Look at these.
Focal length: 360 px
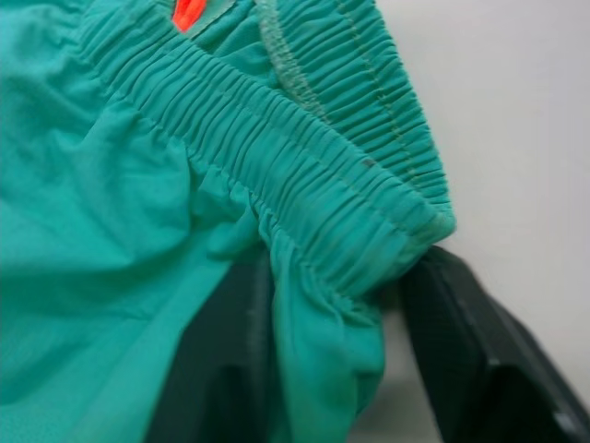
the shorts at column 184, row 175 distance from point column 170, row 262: 2 centimetres.
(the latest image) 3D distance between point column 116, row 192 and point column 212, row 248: 3 centimetres.
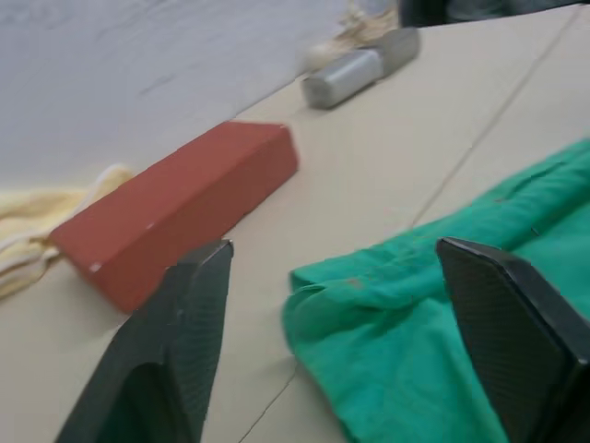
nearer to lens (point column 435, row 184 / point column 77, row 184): Point column 435, row 184.
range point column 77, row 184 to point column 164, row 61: 21 centimetres.
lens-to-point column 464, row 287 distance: 9 centimetres.
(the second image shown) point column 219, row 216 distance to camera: 34 centimetres.
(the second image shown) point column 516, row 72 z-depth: 48 centimetres.
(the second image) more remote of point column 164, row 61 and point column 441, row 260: Point column 164, row 61.
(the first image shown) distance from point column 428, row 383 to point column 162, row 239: 7 centimetres.
